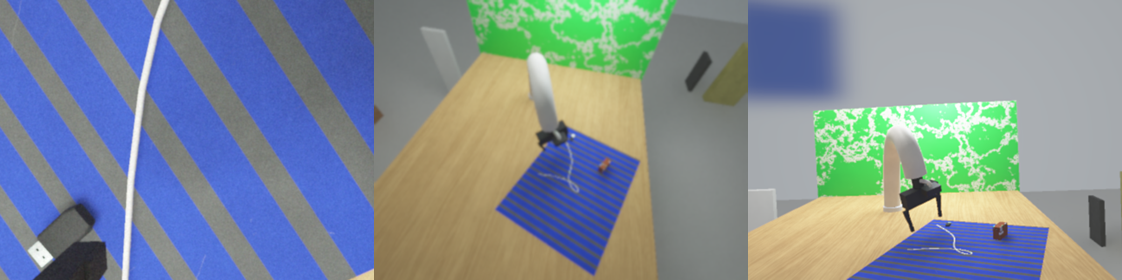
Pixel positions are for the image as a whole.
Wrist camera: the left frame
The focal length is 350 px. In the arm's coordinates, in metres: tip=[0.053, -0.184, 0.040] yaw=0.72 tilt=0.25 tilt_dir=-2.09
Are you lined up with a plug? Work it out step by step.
Plug: at (62, 233)
Going straight down, the gripper lands at: (261, 212)
Gap right in the image ≈ -0.102 m
Gap up in the image ≈ -0.014 m
Image right, in the arm's axes = (cos(yaw), sin(yaw)) = (cos(0.72), sin(0.72)) = (0.752, 0.659)
Image up, in the arm's axes = (-sin(yaw), cos(yaw)) = (-0.659, 0.752)
Move = gap right × image right + gap up × image up = -0.102 × (0.752, 0.659) + (-0.014) × (-0.659, 0.752) = (-0.067, -0.078) m
Target = tip + move = (0.053, -0.184) + (-0.067, -0.078) = (-0.014, -0.262) m
Length of the move = √((-0.067)² + (-0.078)²) = 0.103 m
Lined up (within 0.02 m)? 0.103 ≥ 0.02, so no
